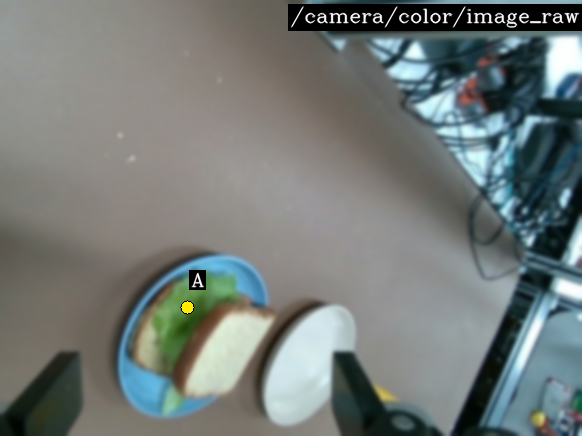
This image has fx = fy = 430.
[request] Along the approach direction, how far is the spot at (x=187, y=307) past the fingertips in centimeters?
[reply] 29.2 cm
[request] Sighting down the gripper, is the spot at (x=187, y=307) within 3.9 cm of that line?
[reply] no
